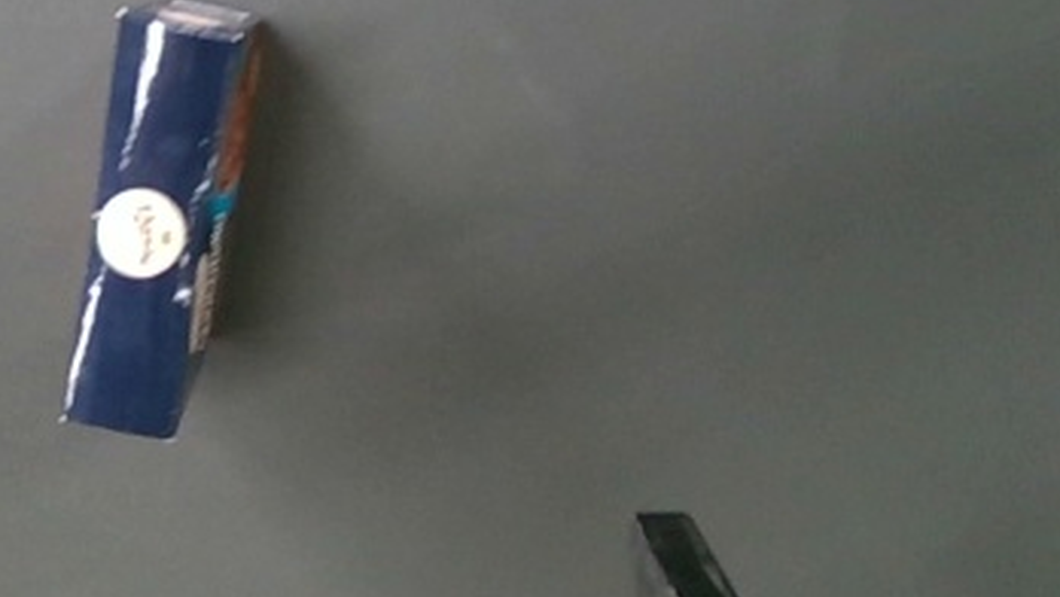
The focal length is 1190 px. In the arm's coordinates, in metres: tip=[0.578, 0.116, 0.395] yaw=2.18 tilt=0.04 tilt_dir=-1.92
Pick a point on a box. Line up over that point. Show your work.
Box: at (187, 53)
Where the gripper would land: (352, 143)
Gap right in the picture: about -0.054 m
Gap up in the picture: about 0.050 m
Picture right, in the arm's axes = (cos(yaw), sin(yaw)) = (cos(2.18), sin(2.18)) = (-0.572, 0.820)
Picture up, in the arm's axes = (-sin(yaw), cos(yaw)) = (-0.820, -0.572)
Move = gap right * picture right + gap up * picture up = -0.054 * (-0.572, 0.820) + 0.050 * (-0.820, -0.572) = (-0.010, -0.073) m
Goal = tip + move = (0.578, 0.116) + (-0.010, -0.073) = (0.568, 0.043) m
Distance to move = sqrt((-0.010)^2 + (-0.073)^2) = 0.074 m
Lined up before the move (within 0.02 m)? 0.074 >= 0.02, so no
